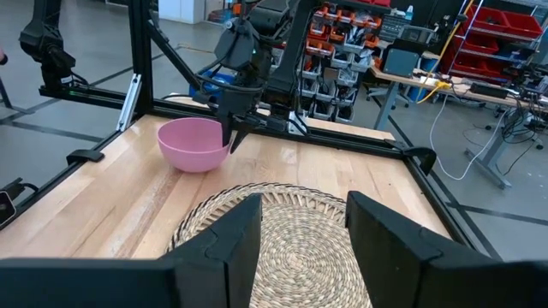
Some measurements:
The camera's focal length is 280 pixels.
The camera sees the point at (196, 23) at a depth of 17.0 ft.
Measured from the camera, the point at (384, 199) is 1.9 ft away.
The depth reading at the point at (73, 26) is 13.8 ft.
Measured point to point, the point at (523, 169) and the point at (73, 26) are 20.5 ft apart.
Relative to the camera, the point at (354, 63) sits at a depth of 6.9 ft.
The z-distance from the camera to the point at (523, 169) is 9.5 ft.
